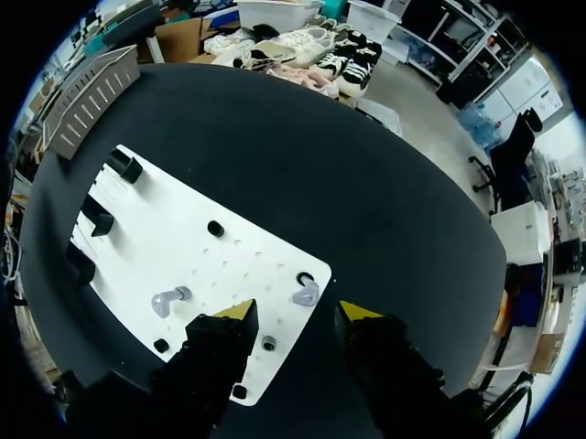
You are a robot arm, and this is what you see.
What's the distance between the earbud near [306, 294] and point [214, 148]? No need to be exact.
162 millimeters
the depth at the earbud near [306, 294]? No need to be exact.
119 millimeters
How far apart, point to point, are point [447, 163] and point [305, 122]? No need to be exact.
1745 millimeters
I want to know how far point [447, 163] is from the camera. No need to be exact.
1246 millimeters
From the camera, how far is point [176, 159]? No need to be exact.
164 millimeters
